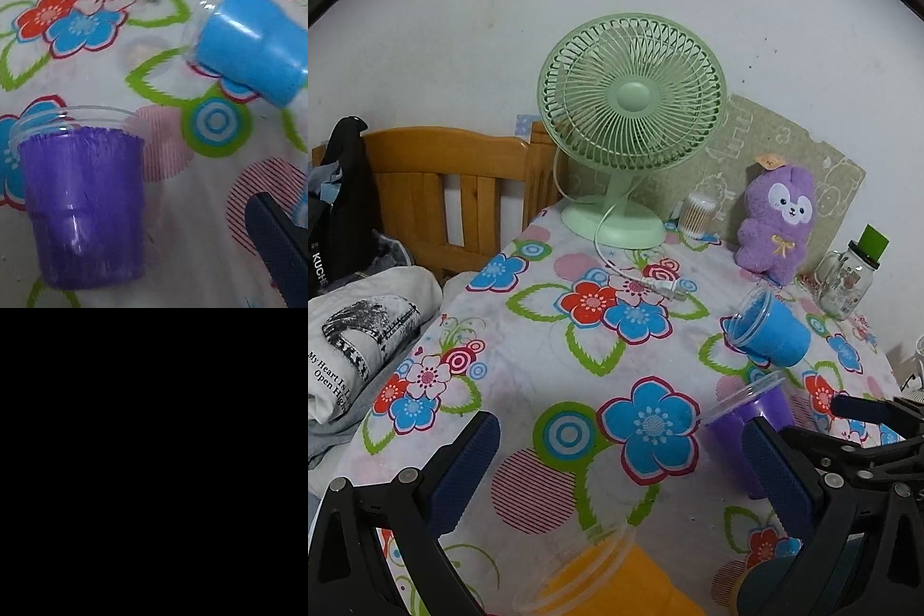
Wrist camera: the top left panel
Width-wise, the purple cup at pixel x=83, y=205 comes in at 2.3 inches.
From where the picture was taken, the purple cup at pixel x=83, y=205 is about 4.8 inches away.
